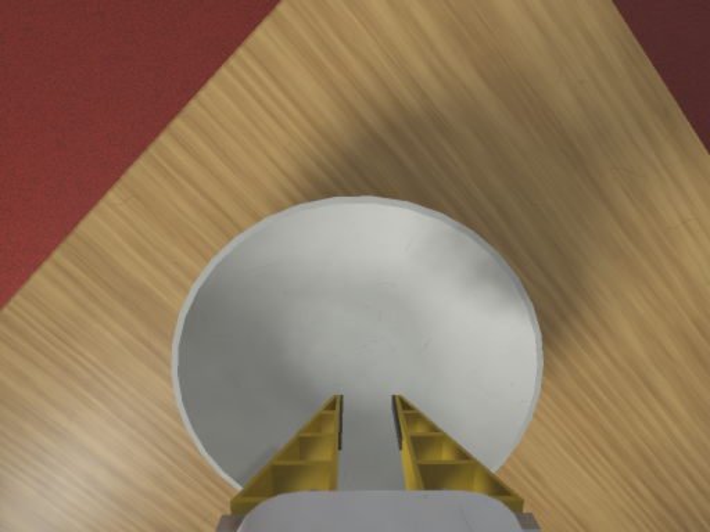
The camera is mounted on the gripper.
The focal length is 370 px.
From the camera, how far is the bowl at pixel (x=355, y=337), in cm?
20.8 cm

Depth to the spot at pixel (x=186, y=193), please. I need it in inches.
7.5 in

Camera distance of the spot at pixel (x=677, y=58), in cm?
97.7 cm

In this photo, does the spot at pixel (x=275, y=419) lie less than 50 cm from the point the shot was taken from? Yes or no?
yes

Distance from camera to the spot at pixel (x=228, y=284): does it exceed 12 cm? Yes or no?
yes

